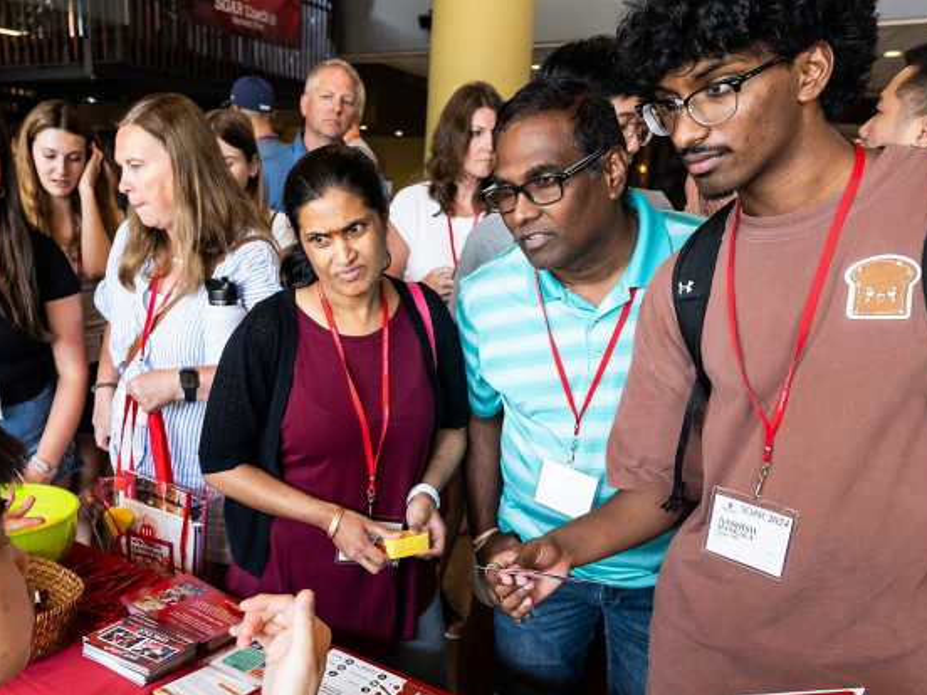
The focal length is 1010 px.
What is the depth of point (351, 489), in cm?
146.8
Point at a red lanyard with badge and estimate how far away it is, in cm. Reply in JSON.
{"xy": [736, 511], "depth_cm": 102.0}
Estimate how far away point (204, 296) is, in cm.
179.3
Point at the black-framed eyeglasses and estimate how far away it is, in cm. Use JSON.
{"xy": [702, 101], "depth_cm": 96.6}
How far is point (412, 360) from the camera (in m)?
1.466
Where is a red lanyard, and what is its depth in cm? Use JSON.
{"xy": [805, 318], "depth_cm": 94.3}
